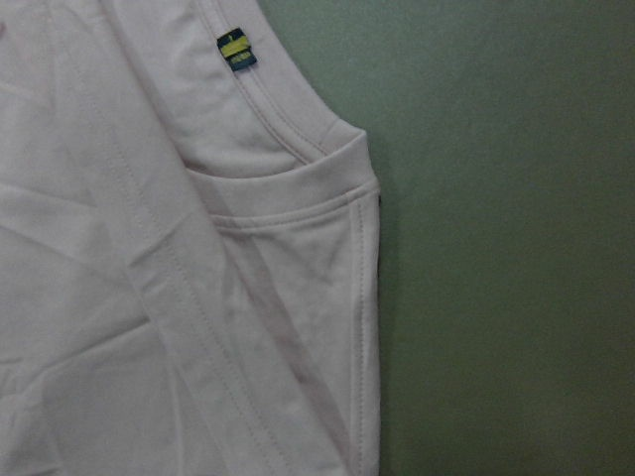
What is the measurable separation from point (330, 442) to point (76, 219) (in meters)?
0.140

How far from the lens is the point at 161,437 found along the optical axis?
188mm

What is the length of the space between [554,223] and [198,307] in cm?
14.4

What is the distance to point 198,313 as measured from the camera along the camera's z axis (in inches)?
7.43

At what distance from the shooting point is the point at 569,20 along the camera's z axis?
6.99 inches

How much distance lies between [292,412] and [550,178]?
0.136 m

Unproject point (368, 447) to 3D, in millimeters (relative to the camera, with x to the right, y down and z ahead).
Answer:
(19, 82, 179)

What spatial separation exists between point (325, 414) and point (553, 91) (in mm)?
154

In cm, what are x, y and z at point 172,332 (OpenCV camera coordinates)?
(-6.1, 4.0, 18.9)

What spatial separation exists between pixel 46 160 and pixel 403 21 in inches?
6.37

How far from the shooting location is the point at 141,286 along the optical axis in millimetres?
191

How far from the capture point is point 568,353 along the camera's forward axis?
172 mm

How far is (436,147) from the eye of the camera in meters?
0.182

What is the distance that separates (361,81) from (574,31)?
8.4cm

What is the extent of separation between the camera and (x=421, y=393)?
178 mm

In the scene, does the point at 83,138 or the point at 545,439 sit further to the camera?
the point at 83,138

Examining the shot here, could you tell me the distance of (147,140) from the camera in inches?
7.48

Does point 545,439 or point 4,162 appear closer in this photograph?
point 545,439

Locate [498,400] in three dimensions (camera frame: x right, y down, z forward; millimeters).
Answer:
(68, 62, 174)

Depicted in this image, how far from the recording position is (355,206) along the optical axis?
0.182 m
